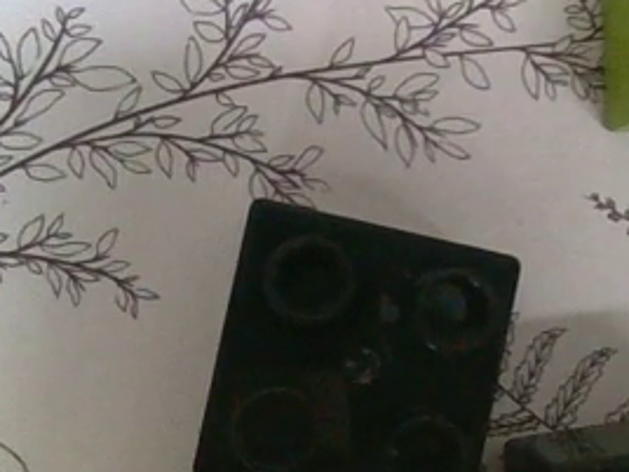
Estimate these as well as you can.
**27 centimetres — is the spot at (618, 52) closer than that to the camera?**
Yep

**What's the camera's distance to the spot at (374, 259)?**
Approx. 10.2 centimetres

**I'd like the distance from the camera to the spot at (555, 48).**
Approx. 12.4 centimetres

